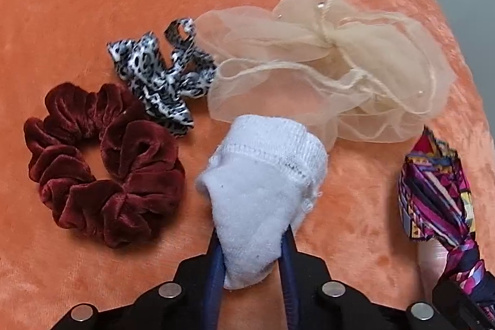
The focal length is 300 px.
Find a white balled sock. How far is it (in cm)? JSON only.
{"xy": [264, 176], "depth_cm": 10.9}
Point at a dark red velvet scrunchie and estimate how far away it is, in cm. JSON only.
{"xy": [126, 210], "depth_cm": 11.4}
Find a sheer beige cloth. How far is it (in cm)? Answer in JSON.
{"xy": [317, 61], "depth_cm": 16.5}
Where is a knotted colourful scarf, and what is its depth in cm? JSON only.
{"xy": [434, 188], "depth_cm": 14.9}
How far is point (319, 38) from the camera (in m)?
0.16
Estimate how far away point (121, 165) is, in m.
0.12
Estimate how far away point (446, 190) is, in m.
0.14
